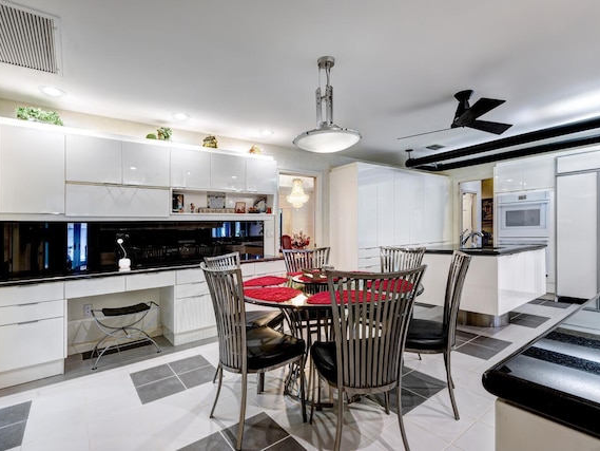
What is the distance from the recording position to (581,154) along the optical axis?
457cm

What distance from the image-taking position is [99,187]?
10.5 feet

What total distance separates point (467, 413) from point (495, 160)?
4307 millimetres

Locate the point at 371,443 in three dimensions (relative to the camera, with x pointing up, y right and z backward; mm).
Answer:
(-1273, 420, -1851)

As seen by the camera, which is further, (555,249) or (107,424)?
(555,249)

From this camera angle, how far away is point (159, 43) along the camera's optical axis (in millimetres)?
2191

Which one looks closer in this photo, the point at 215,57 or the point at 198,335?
the point at 215,57

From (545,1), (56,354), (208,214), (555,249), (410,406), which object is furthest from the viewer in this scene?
(555,249)

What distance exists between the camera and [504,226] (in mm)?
5342

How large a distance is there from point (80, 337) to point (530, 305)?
587cm

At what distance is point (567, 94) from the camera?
3.13 meters

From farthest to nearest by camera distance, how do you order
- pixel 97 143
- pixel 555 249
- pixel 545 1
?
1. pixel 555 249
2. pixel 97 143
3. pixel 545 1

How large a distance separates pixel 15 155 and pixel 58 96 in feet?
2.20

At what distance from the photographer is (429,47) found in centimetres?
227

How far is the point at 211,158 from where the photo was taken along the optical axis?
12.8 feet

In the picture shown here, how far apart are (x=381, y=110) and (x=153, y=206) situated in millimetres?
2744

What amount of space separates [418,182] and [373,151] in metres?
1.09

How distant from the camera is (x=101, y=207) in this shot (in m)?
3.22

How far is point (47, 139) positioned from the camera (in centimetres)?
294

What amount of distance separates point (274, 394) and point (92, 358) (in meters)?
1.98

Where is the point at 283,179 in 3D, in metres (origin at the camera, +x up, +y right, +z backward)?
(1.09, -0.40, -7.41)

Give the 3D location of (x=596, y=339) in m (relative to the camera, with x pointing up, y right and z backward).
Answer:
(-0.24, 0.62, -0.66)

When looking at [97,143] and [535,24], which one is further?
[97,143]
